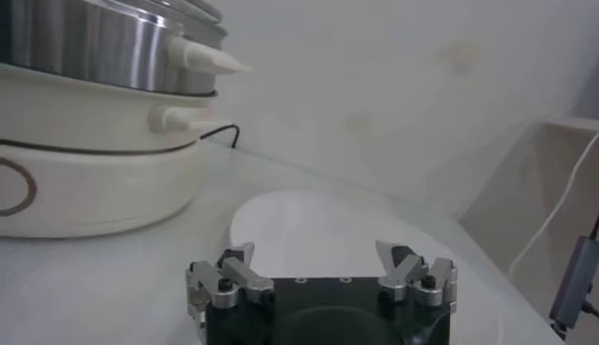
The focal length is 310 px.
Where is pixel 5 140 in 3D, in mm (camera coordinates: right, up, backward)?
(-223, 28, -229)

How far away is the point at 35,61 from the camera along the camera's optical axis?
21.6cm

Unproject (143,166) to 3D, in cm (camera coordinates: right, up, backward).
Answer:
(-15.1, 1.1, -29.3)

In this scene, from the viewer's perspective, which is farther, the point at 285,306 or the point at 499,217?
the point at 499,217

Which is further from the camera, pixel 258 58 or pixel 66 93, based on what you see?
pixel 258 58

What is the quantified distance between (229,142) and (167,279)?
46.5 centimetres

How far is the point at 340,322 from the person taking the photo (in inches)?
5.15

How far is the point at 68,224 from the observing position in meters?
0.27

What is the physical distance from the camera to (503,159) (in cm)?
65.5

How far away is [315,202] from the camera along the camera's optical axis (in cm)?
48.6

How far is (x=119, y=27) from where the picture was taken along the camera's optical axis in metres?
0.23

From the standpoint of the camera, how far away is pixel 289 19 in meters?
0.63

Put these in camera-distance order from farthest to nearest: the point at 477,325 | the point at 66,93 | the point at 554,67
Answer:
the point at 554,67
the point at 477,325
the point at 66,93

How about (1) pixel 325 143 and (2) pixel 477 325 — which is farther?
(1) pixel 325 143

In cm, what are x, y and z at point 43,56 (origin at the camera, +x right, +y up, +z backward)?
(-18.4, 8.6, -21.7)

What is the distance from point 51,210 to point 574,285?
597mm

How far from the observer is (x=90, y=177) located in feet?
0.86

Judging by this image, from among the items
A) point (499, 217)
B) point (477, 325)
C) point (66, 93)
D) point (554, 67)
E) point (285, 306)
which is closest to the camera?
point (285, 306)

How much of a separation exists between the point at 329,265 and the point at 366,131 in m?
0.39

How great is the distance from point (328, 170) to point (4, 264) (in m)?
0.55

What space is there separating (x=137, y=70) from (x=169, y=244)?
173 mm

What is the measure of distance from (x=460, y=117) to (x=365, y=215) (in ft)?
1.08

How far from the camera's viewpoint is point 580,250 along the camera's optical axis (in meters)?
0.41
